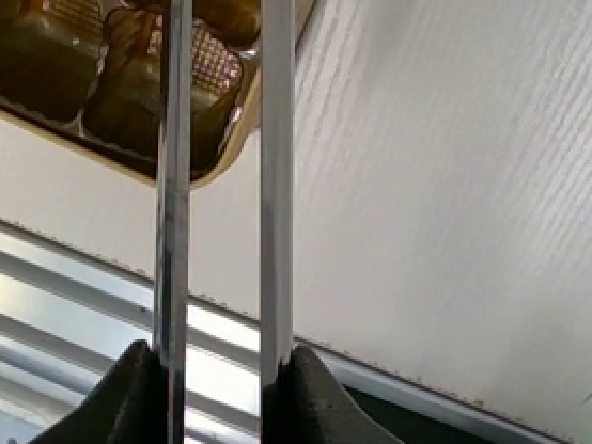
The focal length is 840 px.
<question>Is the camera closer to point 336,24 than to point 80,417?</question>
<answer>Nope</answer>
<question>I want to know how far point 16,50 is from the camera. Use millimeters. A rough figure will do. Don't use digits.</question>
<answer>Two hundred fifty-six millimetres</answer>
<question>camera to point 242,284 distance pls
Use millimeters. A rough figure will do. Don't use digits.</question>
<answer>Three hundred eighteen millimetres</answer>
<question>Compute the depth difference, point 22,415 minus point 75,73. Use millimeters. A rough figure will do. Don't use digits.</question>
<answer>One hundred seven millimetres</answer>
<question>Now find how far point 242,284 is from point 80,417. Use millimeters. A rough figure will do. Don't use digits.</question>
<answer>Two hundred seventeen millimetres</answer>
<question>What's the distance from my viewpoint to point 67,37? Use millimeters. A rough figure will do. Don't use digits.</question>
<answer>Two hundred sixty millimetres</answer>
